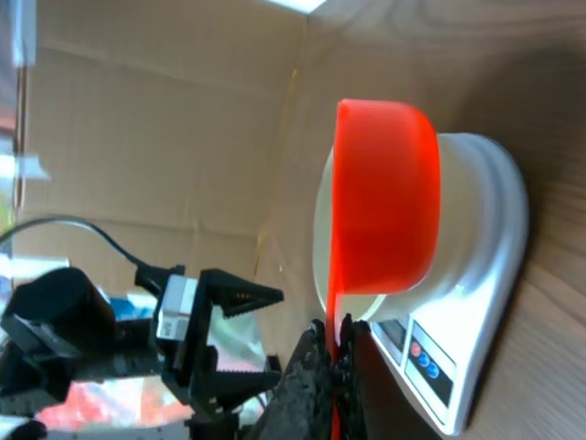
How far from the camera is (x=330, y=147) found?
26.95 inches

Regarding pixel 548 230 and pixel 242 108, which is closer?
pixel 548 230

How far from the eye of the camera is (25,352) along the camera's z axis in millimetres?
371

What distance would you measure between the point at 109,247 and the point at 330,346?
42.99 inches

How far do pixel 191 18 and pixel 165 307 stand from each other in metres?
0.822

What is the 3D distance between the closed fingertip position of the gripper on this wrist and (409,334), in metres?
0.279

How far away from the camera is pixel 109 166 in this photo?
1.007m

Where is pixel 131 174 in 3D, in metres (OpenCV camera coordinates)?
(-0.401, -0.115, 1.022)

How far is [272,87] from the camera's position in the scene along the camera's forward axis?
1016 millimetres

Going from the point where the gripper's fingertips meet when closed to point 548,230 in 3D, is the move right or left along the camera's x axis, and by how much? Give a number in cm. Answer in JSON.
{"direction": "right", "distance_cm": 15.9}

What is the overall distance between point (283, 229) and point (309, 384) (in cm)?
84.0

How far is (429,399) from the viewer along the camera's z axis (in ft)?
1.033

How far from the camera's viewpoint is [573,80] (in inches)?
9.44

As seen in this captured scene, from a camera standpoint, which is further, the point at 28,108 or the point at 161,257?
the point at 161,257

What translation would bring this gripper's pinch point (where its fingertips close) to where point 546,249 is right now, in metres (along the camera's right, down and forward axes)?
(0.156, -0.015, 0.148)

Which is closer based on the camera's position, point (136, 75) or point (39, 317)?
point (39, 317)

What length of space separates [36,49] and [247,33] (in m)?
0.461

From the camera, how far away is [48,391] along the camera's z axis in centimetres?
37.8

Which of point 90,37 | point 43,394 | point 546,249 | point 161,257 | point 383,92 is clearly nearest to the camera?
point 546,249

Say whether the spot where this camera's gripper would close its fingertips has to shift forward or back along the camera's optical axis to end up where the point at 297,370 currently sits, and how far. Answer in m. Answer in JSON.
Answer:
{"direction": "back", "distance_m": 0.017}

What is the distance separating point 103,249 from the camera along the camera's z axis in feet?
3.488

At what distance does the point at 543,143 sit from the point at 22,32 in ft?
3.425

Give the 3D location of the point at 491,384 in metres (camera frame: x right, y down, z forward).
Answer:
(0.142, 0.118, 0.272)

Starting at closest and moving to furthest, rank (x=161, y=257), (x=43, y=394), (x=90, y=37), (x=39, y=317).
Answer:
1. (x=39, y=317)
2. (x=43, y=394)
3. (x=90, y=37)
4. (x=161, y=257)

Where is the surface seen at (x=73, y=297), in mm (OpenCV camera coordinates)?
(-183, 65, 347)

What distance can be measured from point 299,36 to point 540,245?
0.890m

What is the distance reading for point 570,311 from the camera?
0.222 meters
